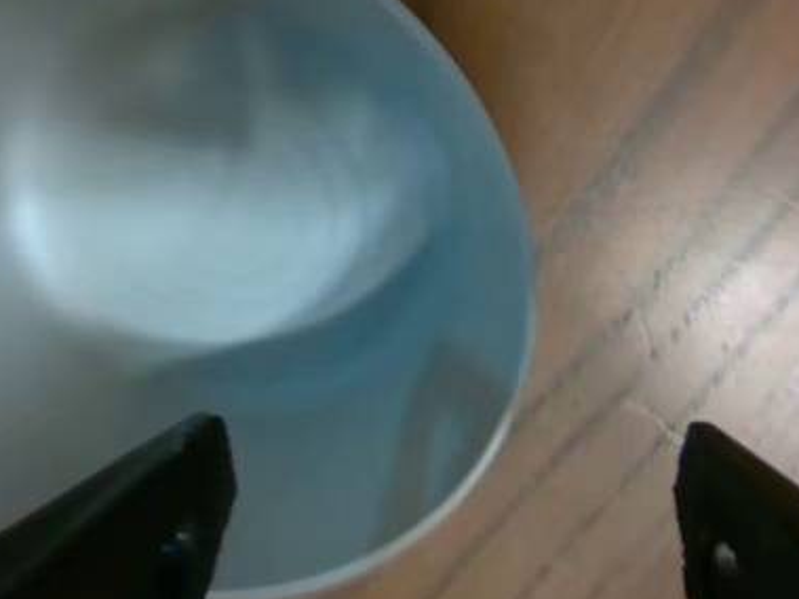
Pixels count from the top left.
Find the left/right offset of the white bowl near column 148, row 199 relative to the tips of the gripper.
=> left by 6.3 cm
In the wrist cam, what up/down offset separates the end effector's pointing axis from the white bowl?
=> up by 1.6 cm
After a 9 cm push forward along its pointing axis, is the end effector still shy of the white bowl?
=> nope
